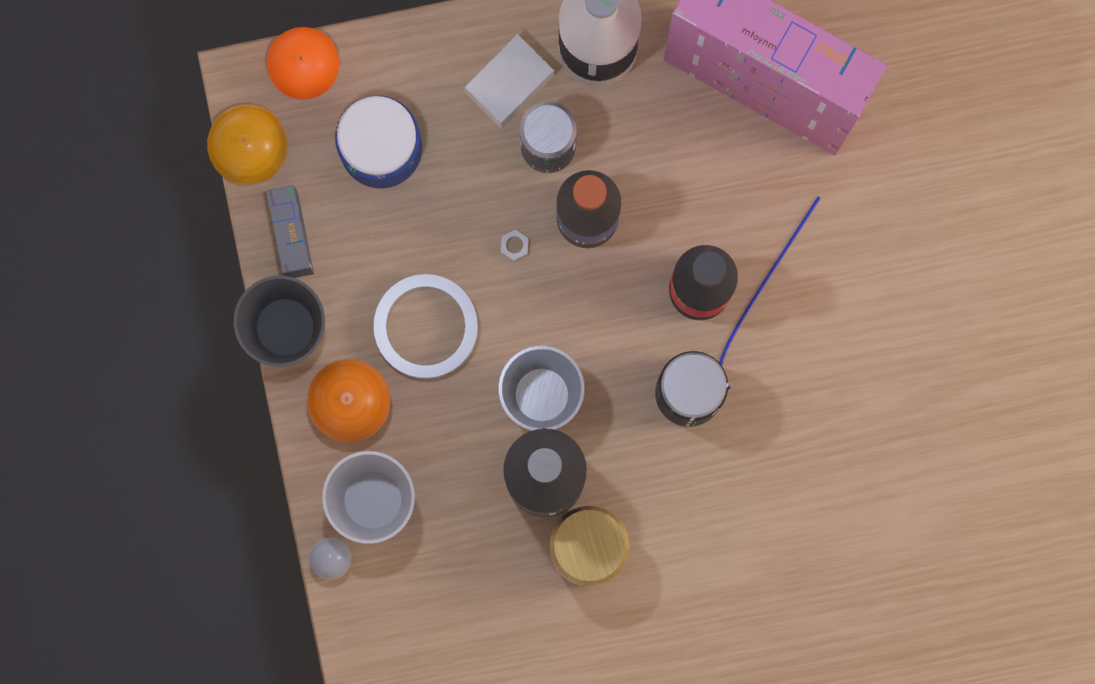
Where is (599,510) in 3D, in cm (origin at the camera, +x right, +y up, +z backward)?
(4.8, -15.6, -368.0)

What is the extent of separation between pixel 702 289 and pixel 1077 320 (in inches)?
16.12

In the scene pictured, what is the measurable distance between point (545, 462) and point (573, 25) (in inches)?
16.24

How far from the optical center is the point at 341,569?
3.752 m

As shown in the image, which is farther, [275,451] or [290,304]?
[275,451]

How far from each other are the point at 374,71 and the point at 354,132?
0.127m

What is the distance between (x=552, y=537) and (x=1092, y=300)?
578 mm

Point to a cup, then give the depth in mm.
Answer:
[541,388], 3792 mm

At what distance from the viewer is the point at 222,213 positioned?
14.776 feet

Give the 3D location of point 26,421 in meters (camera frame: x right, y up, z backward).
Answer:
(-0.591, -0.090, -4.487)

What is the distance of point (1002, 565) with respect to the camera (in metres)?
3.784

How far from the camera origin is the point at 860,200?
3.809 m

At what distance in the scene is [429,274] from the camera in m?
3.780

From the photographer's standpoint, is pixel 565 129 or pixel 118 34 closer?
pixel 565 129

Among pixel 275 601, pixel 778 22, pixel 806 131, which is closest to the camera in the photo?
pixel 778 22

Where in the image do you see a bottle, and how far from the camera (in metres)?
(588, 209), 3.587 metres

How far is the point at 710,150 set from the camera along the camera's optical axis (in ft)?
12.508

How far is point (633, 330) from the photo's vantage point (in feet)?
12.468

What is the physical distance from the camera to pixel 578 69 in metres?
3.734
